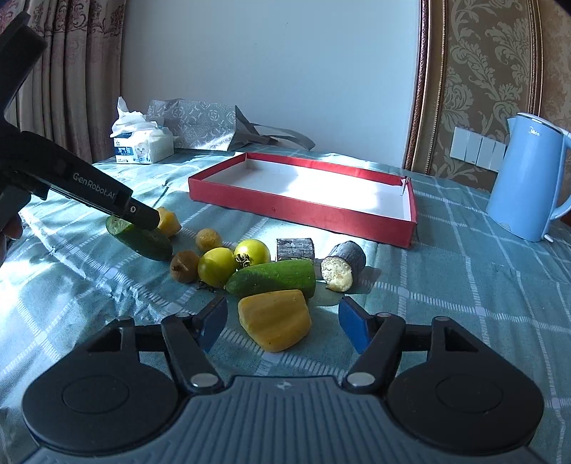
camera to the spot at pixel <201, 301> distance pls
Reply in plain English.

Roughly 0.213 m from the viewpoint.

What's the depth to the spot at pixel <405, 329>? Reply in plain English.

It's roughly 0.083 m from the lens.

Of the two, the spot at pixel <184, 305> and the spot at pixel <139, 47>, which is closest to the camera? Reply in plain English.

the spot at pixel <184, 305>

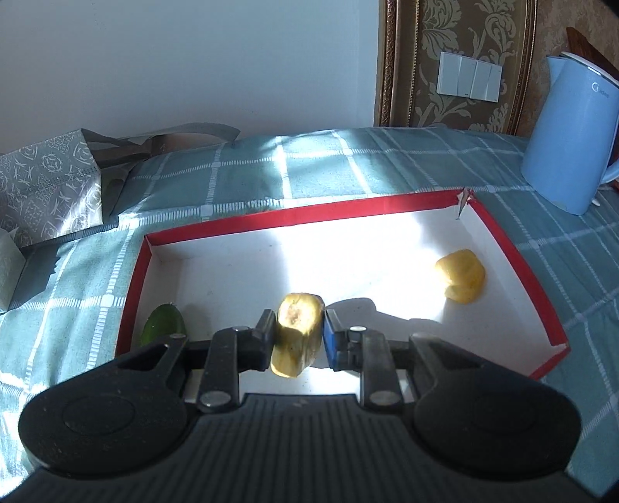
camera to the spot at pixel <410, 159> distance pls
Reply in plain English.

Roughly 0.370 m from the viewpoint.

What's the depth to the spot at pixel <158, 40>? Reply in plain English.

It's roughly 0.386 m from the lens.

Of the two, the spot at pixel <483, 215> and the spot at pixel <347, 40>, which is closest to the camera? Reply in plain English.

the spot at pixel <483, 215>

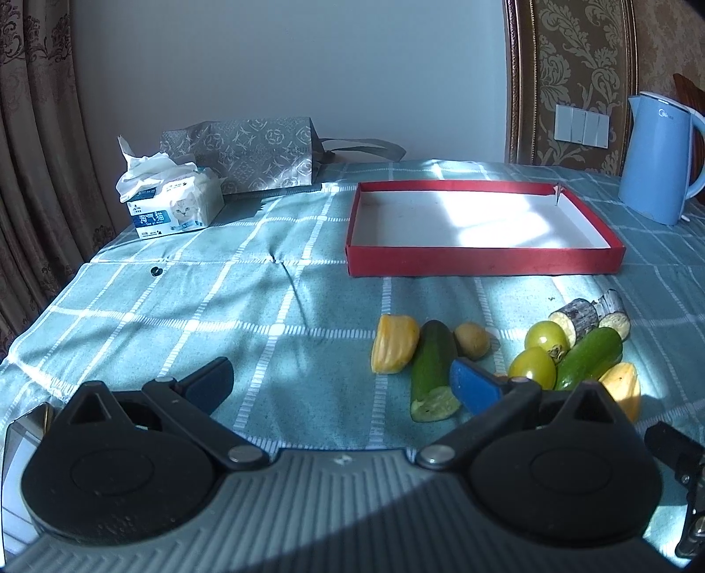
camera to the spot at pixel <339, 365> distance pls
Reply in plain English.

Roughly 0.234 m from the viewpoint.

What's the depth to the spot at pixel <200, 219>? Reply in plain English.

It's roughly 0.446 m from the lens.

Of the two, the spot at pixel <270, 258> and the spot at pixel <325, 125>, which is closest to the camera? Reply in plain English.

the spot at pixel <270, 258>

